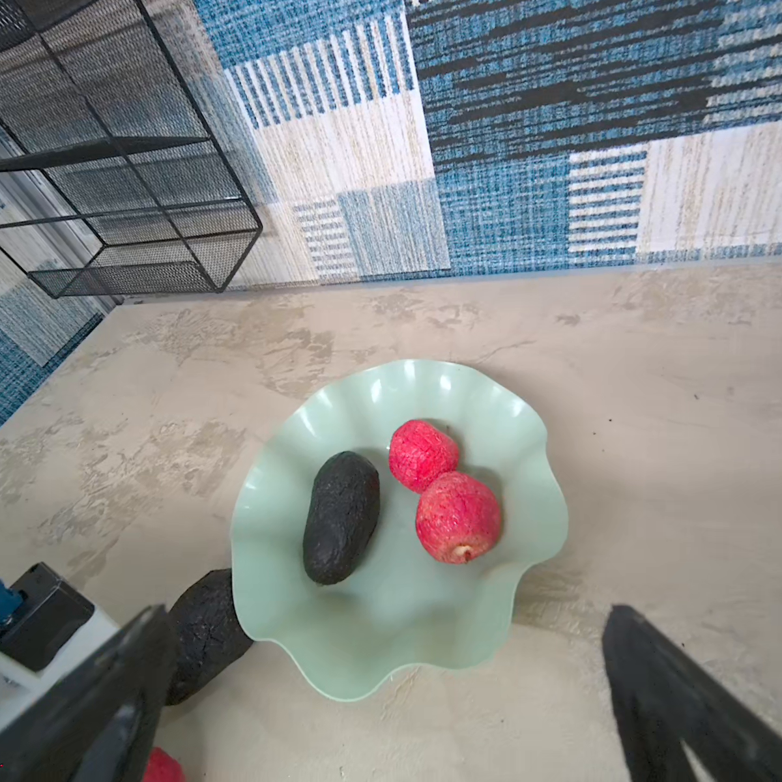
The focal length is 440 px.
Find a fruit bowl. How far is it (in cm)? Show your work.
Location: (415, 609)
Edge pixels: (304, 674), (486, 376)
Apparent size = sqrt((486 - 304)^2 + (674 - 376)^2) = 349 px
Actual size ≈ 22.0 cm
Depth = focal length * actual size / apparent size = 440 * 22.0 / 349 = 27.7 cm
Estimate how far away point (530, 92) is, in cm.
41.5
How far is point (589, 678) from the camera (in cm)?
25.1
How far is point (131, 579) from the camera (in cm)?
38.5
